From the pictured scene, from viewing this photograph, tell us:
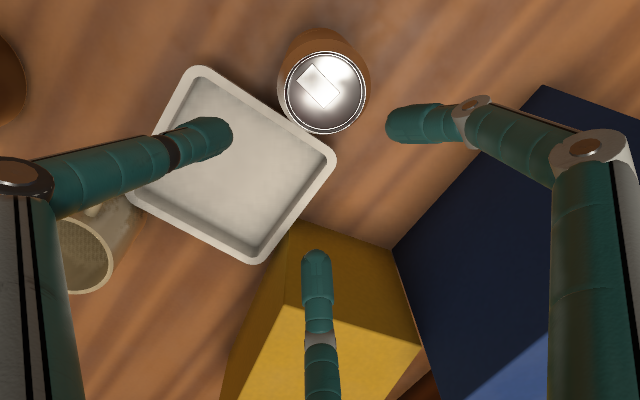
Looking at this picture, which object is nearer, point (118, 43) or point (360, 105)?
point (360, 105)

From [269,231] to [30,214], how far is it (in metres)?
0.352

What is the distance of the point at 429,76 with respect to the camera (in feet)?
1.197

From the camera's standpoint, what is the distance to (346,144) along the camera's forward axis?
39.2 centimetres

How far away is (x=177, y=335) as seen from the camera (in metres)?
0.496

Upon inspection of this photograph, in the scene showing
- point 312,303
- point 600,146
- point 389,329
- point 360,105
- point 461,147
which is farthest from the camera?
point 461,147

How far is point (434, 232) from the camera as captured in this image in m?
0.393

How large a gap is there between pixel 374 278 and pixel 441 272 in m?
0.064

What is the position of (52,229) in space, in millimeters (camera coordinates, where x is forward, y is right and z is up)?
(76, -51, -6)

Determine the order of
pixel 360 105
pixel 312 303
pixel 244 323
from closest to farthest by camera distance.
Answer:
pixel 312 303
pixel 360 105
pixel 244 323

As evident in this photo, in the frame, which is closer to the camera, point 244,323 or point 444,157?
point 444,157

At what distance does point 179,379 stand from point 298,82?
0.457m

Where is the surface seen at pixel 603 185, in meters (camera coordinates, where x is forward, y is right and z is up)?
(0.074, 0.052, 0.003)

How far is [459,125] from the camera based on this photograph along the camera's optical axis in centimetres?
13.1

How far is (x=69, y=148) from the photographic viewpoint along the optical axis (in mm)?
385

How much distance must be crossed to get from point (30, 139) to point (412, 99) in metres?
0.362

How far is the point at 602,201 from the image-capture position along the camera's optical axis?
0.232 ft

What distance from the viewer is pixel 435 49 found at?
35.5 cm

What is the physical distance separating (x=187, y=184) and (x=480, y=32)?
0.306 m

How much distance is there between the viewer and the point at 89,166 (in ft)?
0.314

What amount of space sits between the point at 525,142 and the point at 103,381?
60.1 centimetres

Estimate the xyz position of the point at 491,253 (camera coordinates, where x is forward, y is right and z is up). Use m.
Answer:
(0.312, 0.133, -0.042)

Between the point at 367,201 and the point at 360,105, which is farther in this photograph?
the point at 367,201
